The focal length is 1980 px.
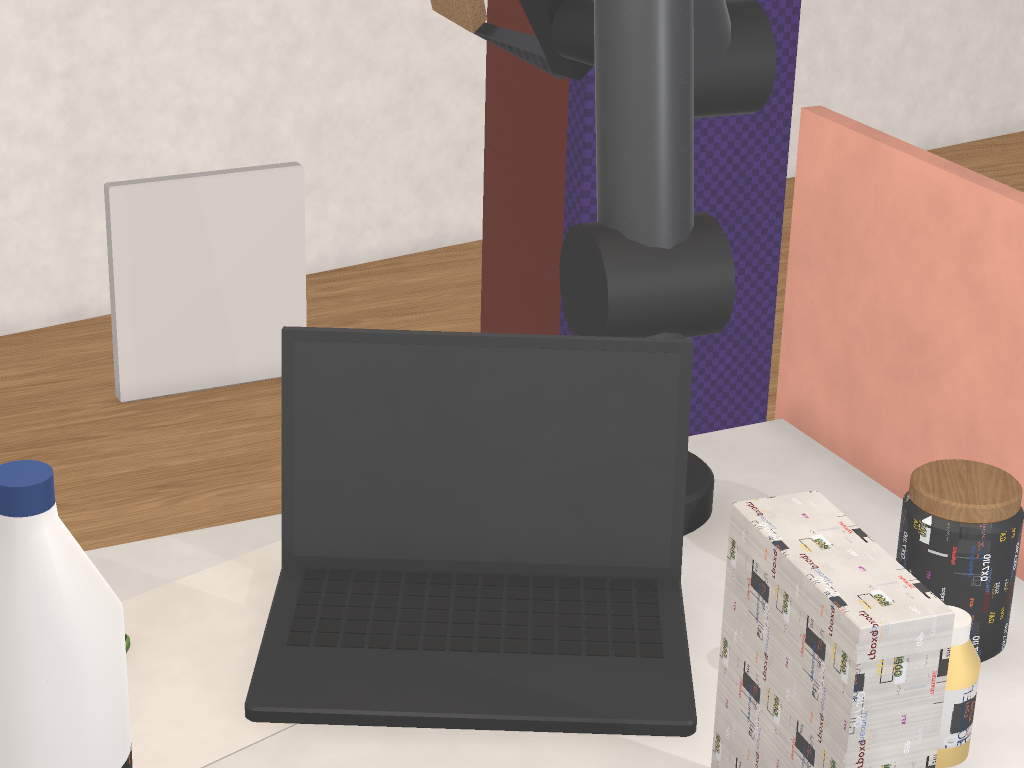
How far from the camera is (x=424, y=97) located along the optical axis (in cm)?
470.5

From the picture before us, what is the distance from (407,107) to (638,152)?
325.9 centimetres

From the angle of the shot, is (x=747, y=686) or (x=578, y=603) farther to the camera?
(x=578, y=603)

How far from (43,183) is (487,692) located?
310.8cm

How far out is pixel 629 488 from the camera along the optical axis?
146.8 centimetres

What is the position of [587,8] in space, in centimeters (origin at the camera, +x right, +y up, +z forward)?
(6.6, 32.8, 173.0)

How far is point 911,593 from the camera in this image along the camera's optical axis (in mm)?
1056

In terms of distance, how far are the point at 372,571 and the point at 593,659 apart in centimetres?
20.0

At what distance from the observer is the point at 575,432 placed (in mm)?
1458

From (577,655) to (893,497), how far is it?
39.8cm

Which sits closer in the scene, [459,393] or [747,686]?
[747,686]

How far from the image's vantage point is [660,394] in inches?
57.09

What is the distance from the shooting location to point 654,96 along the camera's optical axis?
1470mm

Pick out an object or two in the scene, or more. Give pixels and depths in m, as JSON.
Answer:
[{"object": "laptop", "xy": [480, 534], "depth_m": 1.479}]

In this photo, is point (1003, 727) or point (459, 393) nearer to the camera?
point (1003, 727)

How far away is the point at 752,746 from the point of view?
1.162 metres

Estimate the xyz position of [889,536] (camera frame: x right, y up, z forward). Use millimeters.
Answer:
(303, -122, 1587)

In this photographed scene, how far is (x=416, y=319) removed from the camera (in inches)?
174.40
